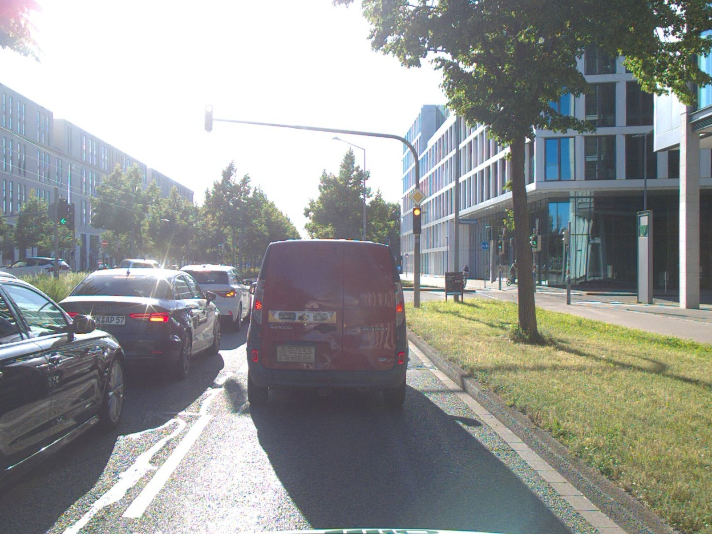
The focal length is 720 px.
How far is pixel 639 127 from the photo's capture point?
48.5 metres

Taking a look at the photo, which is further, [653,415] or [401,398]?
[401,398]

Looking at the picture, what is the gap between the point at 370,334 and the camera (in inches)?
296

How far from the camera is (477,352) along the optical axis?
11.4 metres

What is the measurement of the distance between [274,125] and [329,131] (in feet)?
5.95

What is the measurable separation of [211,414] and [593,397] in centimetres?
407

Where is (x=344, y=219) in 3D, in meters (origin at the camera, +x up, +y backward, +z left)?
(4.26, -67.13, 1.11)

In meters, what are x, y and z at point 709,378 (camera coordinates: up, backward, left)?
(-1.37, -9.37, -4.57)

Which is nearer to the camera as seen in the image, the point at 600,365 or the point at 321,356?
the point at 321,356

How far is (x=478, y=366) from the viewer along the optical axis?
32.9ft

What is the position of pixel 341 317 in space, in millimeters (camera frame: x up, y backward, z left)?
(-507, -7484, 154)

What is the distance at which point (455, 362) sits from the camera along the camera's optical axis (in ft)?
35.6

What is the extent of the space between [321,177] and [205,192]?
450 inches

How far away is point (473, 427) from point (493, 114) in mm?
8298

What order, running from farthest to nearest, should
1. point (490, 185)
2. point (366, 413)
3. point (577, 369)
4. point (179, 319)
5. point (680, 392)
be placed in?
point (490, 185) → point (577, 369) → point (179, 319) → point (680, 392) → point (366, 413)

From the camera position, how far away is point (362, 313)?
7.48 metres

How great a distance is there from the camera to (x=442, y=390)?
919 centimetres

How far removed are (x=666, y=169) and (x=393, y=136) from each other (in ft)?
103

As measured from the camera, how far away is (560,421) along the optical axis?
257 inches

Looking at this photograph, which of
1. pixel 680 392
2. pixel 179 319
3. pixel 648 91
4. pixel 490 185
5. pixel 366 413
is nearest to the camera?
pixel 366 413

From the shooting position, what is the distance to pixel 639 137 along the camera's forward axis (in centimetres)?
4872

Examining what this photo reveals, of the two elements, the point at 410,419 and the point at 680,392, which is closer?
the point at 410,419

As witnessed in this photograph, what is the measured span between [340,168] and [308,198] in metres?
4.33
